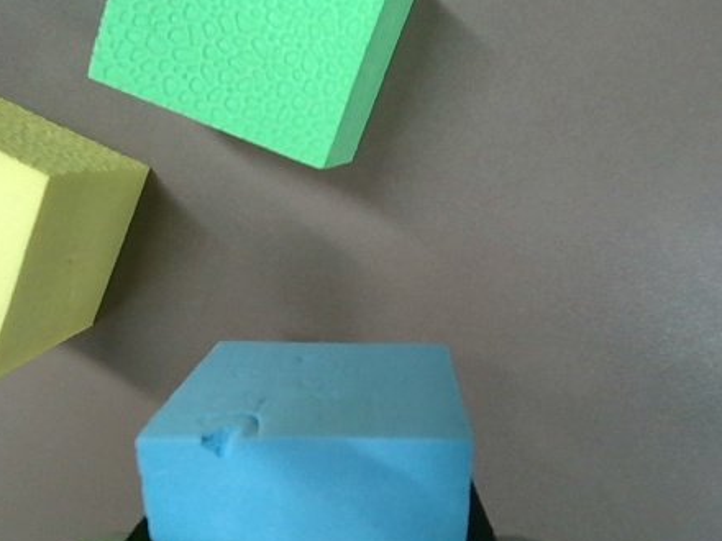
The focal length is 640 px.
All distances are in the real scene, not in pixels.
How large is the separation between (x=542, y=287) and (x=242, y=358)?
0.340 ft

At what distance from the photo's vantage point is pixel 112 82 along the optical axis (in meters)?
0.15

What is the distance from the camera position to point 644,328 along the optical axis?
0.21m

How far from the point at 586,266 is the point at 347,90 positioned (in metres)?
0.11

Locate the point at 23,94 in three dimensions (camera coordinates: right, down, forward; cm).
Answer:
(-11.2, -5.9, 21.2)

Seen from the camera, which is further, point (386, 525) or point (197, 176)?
point (197, 176)

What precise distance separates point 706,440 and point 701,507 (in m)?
0.03

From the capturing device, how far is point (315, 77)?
14.4 cm

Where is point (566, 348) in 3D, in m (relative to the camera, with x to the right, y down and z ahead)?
(0.069, 0.026, 0.213)

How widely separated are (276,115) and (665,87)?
124 millimetres

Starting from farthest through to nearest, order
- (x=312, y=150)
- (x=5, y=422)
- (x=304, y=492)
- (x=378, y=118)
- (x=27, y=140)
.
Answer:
(x=5, y=422) → (x=378, y=118) → (x=27, y=140) → (x=312, y=150) → (x=304, y=492)

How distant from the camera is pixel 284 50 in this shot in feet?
0.47

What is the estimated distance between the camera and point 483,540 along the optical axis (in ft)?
0.40

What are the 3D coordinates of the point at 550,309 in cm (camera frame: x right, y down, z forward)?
(6.3, 1.3, 21.0)

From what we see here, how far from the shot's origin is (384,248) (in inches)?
8.32

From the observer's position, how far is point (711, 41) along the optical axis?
0.19 meters

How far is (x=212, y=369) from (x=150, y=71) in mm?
71

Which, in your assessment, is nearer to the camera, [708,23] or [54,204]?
[54,204]

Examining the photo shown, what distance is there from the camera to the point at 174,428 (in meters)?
0.12

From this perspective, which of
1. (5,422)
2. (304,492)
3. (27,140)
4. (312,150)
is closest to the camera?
(304,492)

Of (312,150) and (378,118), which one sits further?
(378,118)

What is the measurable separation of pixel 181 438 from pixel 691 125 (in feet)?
0.57

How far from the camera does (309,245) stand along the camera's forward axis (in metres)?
0.21
